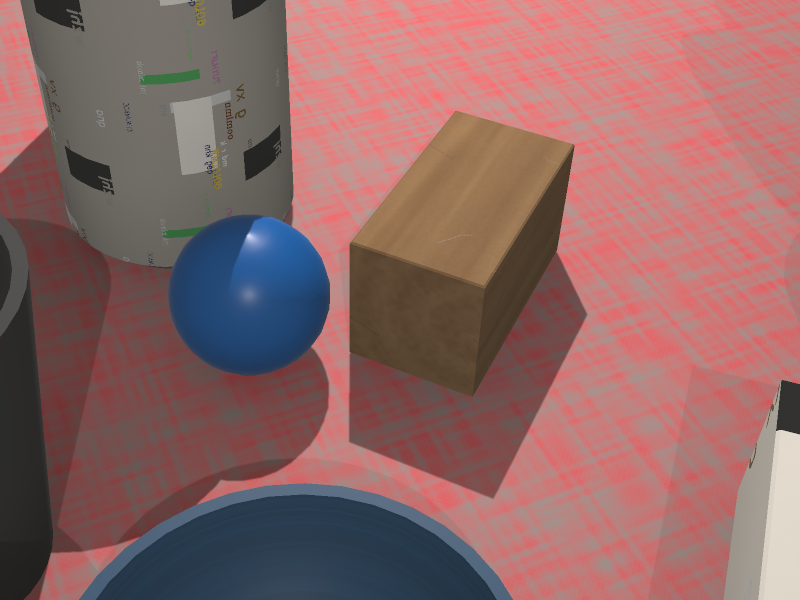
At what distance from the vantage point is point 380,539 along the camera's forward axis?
0.239 meters

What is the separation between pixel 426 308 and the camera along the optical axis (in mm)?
286

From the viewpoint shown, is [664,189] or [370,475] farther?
[664,189]

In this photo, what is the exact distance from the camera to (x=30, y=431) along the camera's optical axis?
0.224m

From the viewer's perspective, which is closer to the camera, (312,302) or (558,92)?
(312,302)

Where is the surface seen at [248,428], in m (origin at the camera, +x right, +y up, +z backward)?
(-0.040, -0.034, -0.290)

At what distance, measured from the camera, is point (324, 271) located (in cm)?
29.2

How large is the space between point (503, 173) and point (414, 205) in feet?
0.095

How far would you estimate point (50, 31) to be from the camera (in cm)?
28.1

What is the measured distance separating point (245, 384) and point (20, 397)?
0.093 meters

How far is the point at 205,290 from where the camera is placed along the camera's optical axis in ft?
0.905

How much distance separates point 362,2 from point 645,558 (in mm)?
278

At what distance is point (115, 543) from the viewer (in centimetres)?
26.3

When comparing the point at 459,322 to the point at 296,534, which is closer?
the point at 296,534

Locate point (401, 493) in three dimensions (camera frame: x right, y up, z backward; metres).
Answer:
(0.000, -0.048, -0.276)

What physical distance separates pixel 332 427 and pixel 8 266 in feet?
0.336

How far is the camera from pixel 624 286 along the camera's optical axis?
1.099ft
